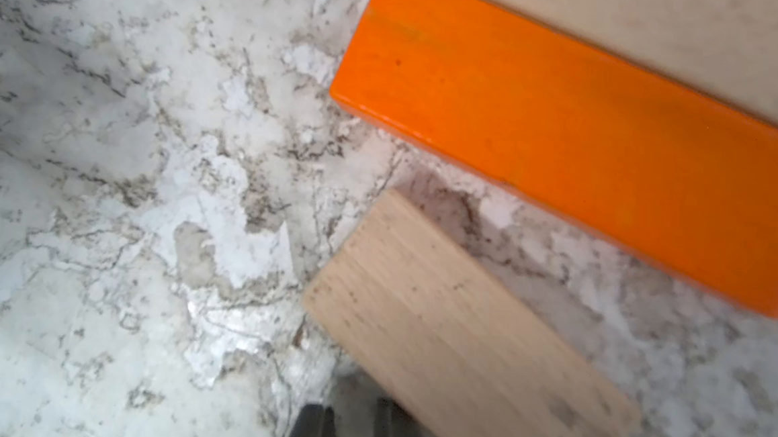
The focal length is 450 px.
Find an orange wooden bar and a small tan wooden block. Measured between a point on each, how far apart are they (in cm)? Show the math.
Orange wooden bar: at (685, 180), depth ≈ 8.0 cm
Small tan wooden block: at (443, 336), depth ≈ 8.5 cm
Offset across the image ≈ 5.0 cm
Depth offset = 8.5 − 8.0 = 0.5 cm
Distance = √(offset across the image² + depth offset²) = √(5.0² + 0.5²) = 5.0 cm
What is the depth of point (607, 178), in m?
0.082
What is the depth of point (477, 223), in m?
0.098
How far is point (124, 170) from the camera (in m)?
0.111
